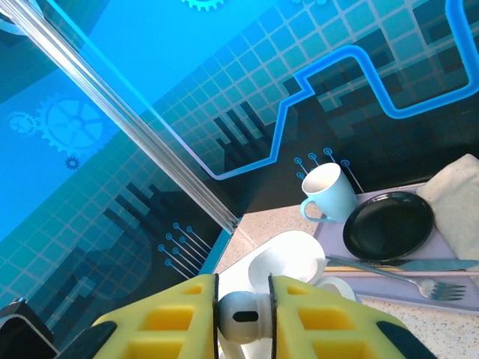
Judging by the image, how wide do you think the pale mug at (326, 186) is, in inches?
My estimate is 3.9 inches.

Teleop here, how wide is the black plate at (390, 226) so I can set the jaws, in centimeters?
Looks like 14.6 centimeters.

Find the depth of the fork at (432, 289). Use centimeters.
About 38.8 centimeters.

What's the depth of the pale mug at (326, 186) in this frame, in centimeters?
It's 59.0 centimeters away.

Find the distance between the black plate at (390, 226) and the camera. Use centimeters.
The depth is 50.1 centimeters.

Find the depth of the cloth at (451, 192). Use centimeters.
45.0 centimeters, roughly.

